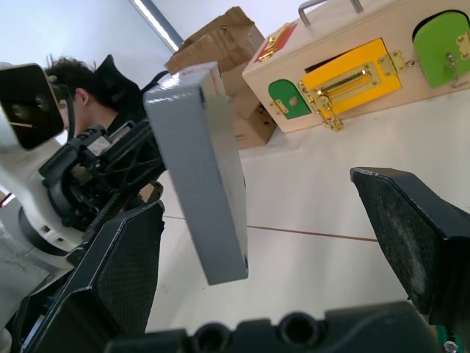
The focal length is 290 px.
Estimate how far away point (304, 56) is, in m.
0.355
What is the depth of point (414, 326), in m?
0.044
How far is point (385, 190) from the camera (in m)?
0.078
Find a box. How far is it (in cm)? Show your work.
Pixel: (253, 125)
Opposite edges: (232, 100), (263, 144)
Size in the image = sqrt((263 - 232)^2 + (144 - 100)^2) = 54 px
Actual size ≈ 9.4 cm
Distance = focal length * actual size / size in the image = 290 * 9.4 / 54 = 50.5 cm
